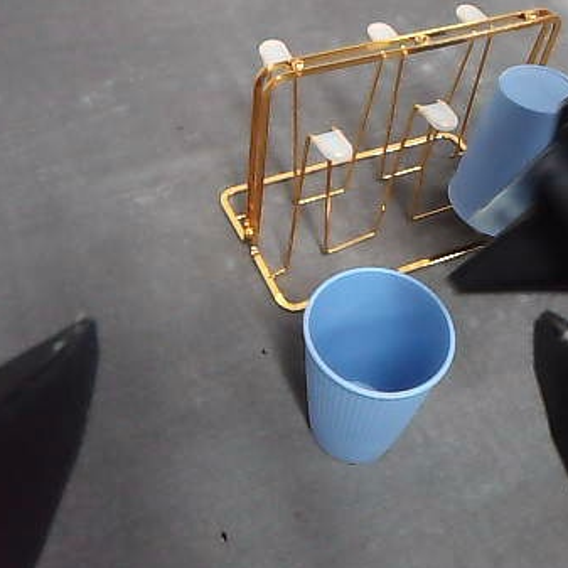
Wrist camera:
Input: From the jaws, how far left or right is the cup at (x=378, y=327)?
a: left 0.04 meters b: right 0.04 meters
Output: b
Input: The cup at (x=378, y=327) is how far from the camera?
a: 0.32 meters b: 0.47 meters c: 0.22 meters
Output: b
